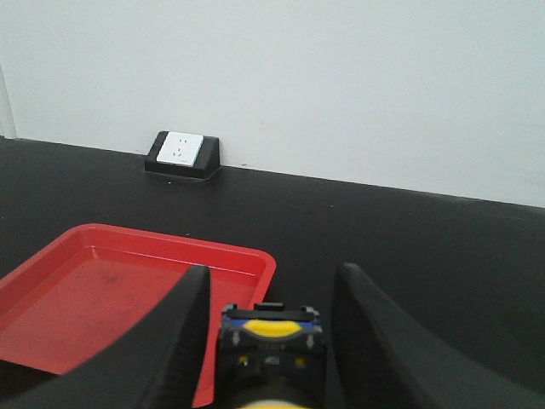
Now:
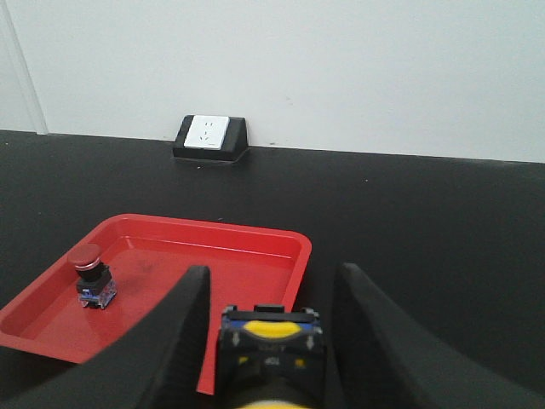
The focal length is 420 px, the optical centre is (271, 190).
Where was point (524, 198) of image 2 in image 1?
[476, 232]
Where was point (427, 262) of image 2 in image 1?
[384, 286]
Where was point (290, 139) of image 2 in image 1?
[262, 161]
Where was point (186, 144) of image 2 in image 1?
[158, 159]
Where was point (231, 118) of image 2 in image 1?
[205, 137]
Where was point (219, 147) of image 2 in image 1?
[191, 165]
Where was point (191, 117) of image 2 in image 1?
[165, 133]
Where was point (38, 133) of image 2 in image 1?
[6, 137]
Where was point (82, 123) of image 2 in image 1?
[52, 131]
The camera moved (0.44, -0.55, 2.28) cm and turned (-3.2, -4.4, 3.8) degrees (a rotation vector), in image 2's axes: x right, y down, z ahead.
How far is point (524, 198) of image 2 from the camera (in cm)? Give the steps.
Same point in image 1: (476, 232)
Lens distortion: small
Without the rotation = (476, 232) rotated by (3.2, 4.4, -3.8) degrees = (518, 194)
Parallax in x = 518 - 524 = -6 px, too small to triangulate
Depth by eye ≈ 70.1 cm
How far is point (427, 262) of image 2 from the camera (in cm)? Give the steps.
Same point in image 1: (384, 286)
Lens distortion: small
Without the rotation = (384, 286) rotated by (3.2, 4.4, -3.8) degrees = (423, 255)
Parallax in y = 255 - 262 = -7 px, too small to triangulate
Depth by eye ≈ 57.5 cm
